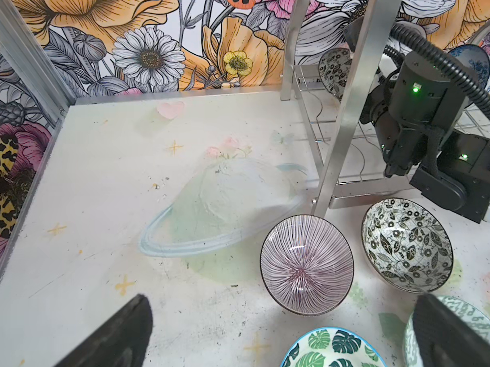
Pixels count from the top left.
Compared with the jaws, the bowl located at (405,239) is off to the right.
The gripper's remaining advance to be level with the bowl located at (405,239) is 241mm.
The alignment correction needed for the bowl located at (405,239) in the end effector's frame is 181mm to the right and 190mm down.
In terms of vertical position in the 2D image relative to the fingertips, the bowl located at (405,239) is further up.
